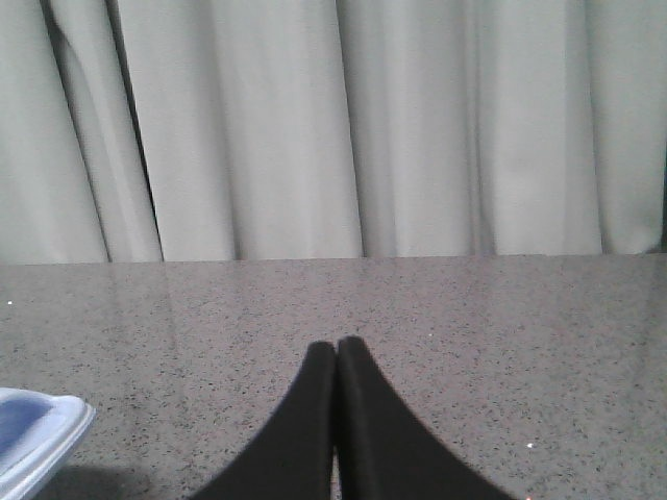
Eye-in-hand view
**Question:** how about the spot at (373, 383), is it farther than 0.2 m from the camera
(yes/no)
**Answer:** no

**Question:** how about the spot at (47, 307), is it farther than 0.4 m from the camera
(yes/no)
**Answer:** yes

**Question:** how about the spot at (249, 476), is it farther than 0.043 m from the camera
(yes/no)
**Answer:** yes

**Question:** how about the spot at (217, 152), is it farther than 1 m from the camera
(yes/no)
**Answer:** no

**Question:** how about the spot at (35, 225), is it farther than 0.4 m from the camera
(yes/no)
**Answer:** yes

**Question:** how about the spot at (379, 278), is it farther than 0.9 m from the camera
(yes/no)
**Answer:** no

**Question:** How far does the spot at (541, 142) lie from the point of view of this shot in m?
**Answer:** 0.587 m

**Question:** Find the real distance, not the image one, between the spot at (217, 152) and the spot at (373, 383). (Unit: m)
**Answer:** 0.573 m

